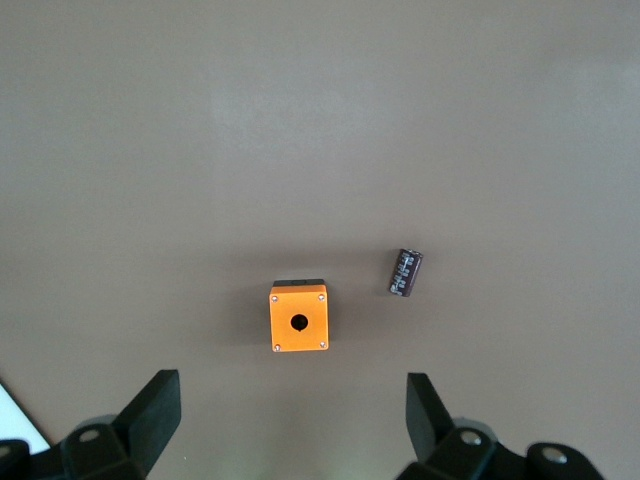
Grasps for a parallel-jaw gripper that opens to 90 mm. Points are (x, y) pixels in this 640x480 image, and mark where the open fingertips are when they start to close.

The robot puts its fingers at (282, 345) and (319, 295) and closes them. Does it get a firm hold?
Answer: No

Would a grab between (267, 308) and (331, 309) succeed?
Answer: Yes

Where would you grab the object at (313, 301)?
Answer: [[265, 315], [333, 311]]

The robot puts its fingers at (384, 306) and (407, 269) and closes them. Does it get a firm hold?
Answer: No

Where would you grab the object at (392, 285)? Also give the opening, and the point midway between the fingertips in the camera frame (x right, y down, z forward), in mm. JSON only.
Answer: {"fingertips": [[388, 266], [419, 276]], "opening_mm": 47, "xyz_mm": [114, 41, 541]}

